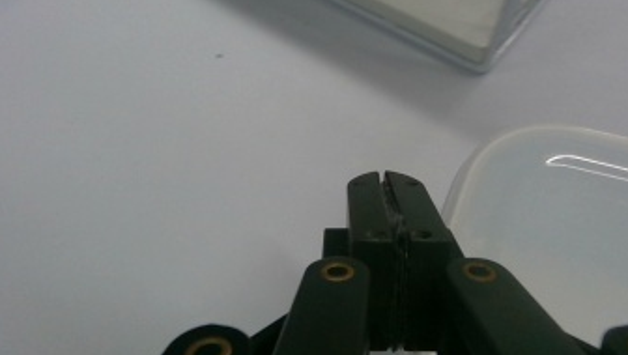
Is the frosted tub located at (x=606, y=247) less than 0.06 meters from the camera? Nope.
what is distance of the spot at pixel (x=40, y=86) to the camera ~0.230 meters.
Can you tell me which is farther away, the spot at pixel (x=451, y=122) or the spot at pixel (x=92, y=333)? The spot at pixel (x=451, y=122).
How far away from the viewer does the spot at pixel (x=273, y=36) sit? ~0.234 meters.
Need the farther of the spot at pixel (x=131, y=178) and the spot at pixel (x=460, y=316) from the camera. The spot at pixel (x=131, y=178).
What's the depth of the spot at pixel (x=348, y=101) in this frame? ~0.205 meters.
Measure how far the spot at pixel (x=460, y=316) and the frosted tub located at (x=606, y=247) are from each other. ~0.131 meters.
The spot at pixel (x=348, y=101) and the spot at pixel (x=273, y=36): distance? ~0.065 meters.
